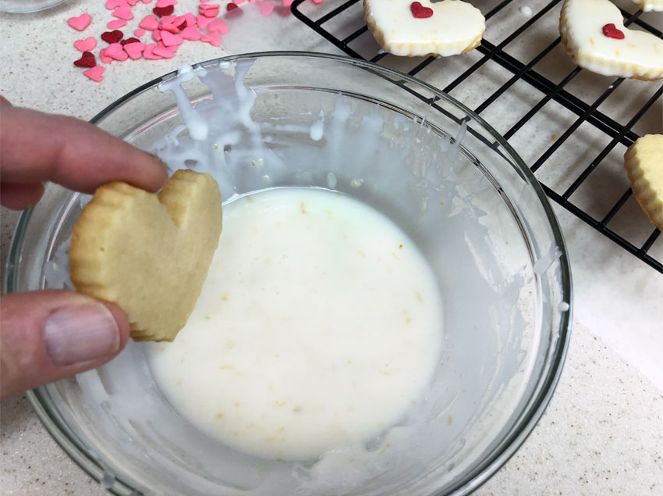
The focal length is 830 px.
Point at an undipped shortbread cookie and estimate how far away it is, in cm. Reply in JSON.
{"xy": [149, 250], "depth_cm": 20.0}
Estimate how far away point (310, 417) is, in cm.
22.9
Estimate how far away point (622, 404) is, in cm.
24.2
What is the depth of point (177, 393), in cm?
23.2
